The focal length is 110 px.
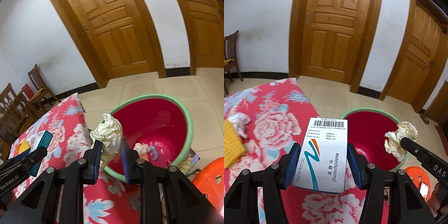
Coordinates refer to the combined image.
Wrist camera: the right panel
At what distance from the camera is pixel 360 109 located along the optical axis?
377mm

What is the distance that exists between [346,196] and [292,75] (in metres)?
1.51

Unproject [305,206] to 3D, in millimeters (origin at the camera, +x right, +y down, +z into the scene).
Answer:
(-46, 156, 117)

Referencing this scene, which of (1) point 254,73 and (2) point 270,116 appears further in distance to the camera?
(1) point 254,73

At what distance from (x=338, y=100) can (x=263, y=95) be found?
1038 mm

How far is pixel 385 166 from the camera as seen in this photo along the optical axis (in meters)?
0.33

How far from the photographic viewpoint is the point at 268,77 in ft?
4.46

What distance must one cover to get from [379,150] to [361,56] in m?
1.11

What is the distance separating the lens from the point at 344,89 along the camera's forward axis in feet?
4.92

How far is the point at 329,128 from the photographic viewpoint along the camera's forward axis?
126 mm

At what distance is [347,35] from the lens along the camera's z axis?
1137mm

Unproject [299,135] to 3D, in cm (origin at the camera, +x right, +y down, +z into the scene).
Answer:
(-7.9, 5.1, 22.0)

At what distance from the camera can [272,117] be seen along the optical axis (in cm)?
23.5

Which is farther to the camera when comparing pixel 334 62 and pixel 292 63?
pixel 334 62

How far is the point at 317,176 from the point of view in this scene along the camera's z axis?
85 millimetres

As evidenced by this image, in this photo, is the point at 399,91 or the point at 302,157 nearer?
the point at 302,157

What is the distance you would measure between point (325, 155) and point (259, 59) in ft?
5.71
